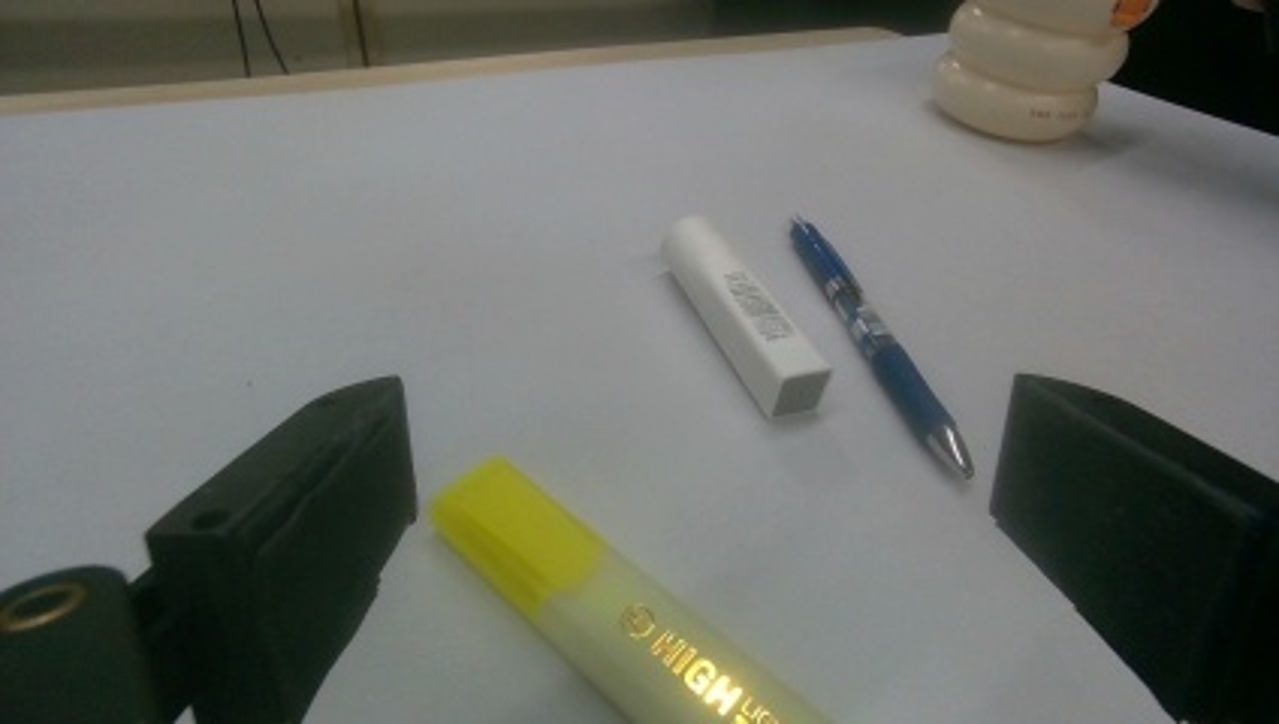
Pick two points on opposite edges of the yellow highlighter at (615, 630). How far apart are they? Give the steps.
True span ≈ 2.3 cm
Endpoints: (583, 671), (654, 584)
Apparent span = √((654 − 583)² + (671 − 584)²) = 112 px
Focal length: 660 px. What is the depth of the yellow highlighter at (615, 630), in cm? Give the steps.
Distance = focal length × true span / apparent span = 660 × 2.3 / 112 = 13.6 cm
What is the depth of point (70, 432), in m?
0.177
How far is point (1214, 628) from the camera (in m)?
0.061
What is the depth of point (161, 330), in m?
0.211
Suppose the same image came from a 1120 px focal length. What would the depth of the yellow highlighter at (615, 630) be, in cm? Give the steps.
Distance = focal length × true span / apparent span = 1120 × 2.3 / 112 = 23.0 cm
